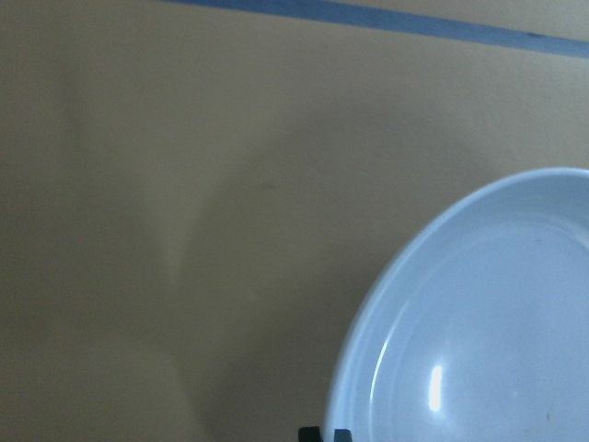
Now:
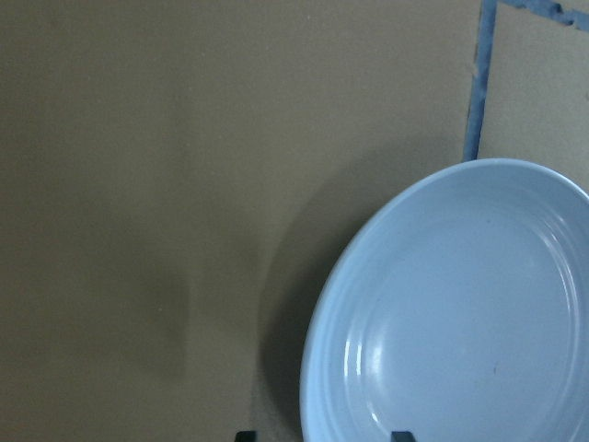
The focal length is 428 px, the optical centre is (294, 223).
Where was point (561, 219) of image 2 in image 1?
out of view
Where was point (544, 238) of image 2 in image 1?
out of view
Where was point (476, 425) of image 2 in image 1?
out of view
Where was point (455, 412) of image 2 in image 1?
out of view
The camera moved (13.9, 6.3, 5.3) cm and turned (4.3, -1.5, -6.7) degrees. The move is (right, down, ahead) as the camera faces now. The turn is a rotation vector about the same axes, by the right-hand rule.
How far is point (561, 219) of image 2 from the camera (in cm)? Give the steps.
Match in image 1: out of view, so can't triangulate
Depth ~ 23.3 cm
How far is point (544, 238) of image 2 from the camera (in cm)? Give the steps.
Match in image 1: out of view, so can't triangulate
Depth ~ 23.9 cm
